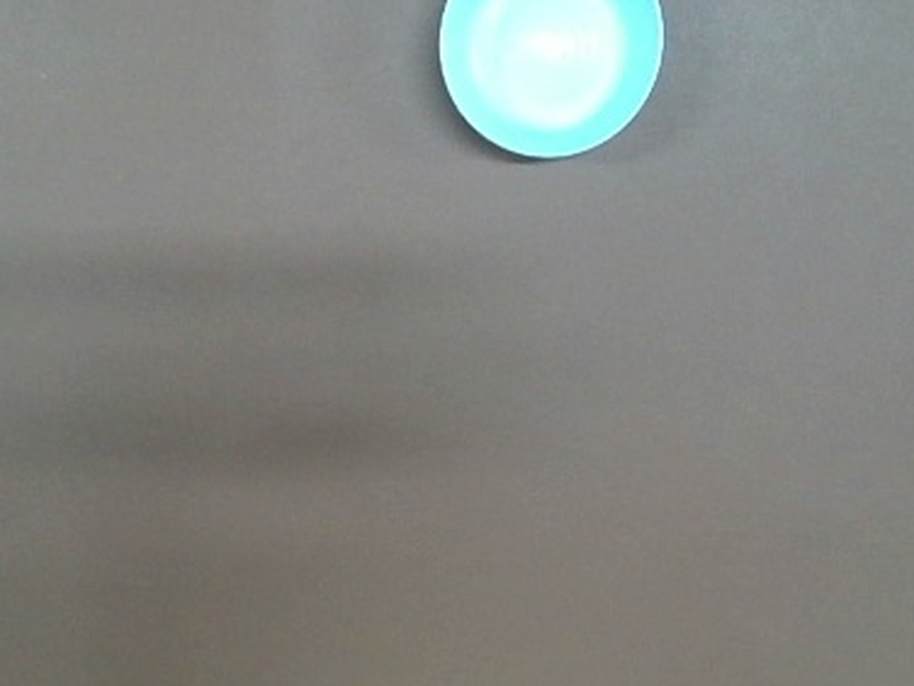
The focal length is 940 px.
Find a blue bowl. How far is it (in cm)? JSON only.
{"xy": [555, 30], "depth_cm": 54.1}
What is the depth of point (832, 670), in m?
0.648
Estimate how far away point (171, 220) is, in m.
0.588
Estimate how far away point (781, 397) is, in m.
0.597
